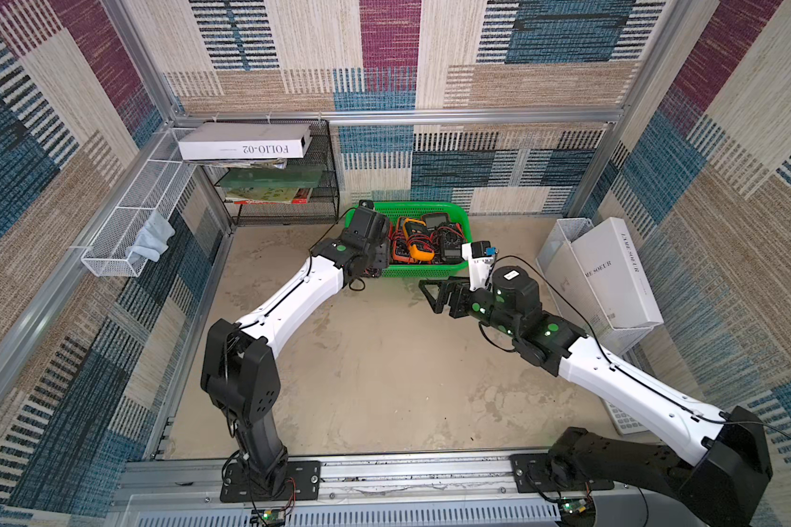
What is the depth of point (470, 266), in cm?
67.2
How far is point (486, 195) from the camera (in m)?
1.21
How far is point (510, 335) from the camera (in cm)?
61.2
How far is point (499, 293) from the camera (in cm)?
57.3
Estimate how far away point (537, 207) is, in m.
1.25
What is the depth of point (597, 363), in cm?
51.2
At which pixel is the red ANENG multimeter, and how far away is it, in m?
(432, 220), 1.092 m
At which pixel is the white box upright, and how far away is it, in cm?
(609, 261), 85.1 cm
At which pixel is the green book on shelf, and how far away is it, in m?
(264, 184), 0.948 m
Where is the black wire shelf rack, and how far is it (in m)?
(326, 202), 1.030 m
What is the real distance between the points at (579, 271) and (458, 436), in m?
0.49
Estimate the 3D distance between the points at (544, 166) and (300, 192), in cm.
75.5
